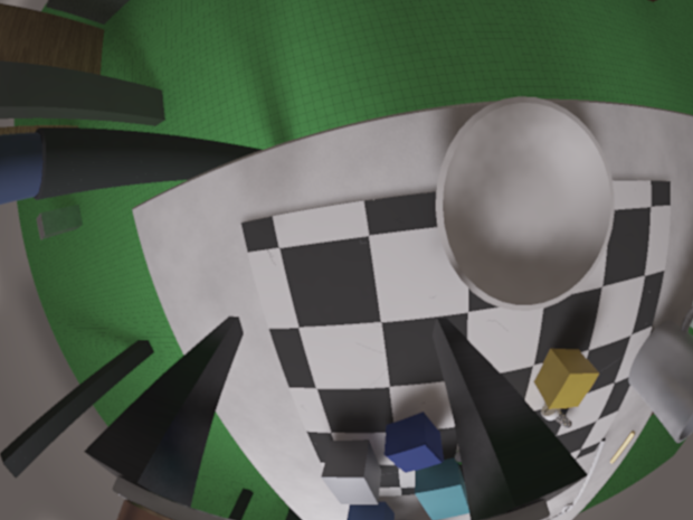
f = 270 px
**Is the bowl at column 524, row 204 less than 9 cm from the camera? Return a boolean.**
False

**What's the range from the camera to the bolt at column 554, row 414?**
14.4 cm.

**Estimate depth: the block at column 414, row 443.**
15.0 cm.

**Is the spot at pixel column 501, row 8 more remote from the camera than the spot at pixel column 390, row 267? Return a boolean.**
True

